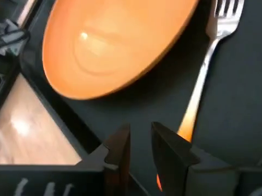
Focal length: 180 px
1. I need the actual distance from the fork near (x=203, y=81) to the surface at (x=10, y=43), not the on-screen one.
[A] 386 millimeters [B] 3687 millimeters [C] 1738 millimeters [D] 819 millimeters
[A] 386 millimeters
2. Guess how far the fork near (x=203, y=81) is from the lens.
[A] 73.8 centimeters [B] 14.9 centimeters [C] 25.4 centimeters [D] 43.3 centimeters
[B] 14.9 centimeters
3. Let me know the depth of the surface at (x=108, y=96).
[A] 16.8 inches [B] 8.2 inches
[B] 8.2 inches
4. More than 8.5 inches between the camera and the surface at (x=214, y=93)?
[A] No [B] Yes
[A] No
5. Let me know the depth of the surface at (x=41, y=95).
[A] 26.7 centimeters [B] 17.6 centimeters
[A] 26.7 centimeters
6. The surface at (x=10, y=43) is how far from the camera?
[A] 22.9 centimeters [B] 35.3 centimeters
[B] 35.3 centimeters
